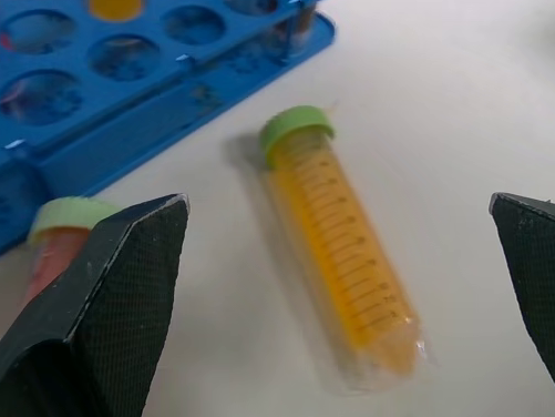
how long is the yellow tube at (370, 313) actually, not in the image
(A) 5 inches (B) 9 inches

A

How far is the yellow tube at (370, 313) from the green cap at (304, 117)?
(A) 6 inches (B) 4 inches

B

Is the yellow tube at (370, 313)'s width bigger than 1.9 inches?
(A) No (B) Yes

A

